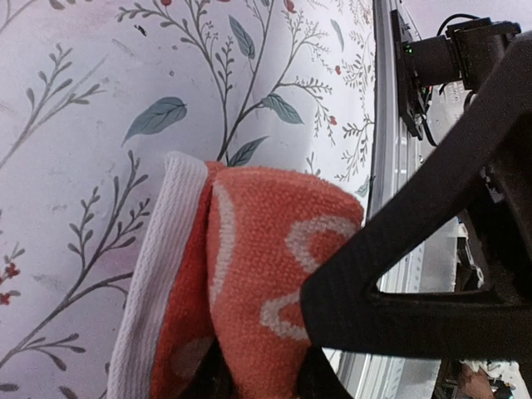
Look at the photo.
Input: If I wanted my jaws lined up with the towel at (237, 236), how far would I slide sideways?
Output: left 0.7 centimeters
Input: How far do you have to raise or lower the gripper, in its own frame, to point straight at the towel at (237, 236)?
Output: up 4.8 centimeters
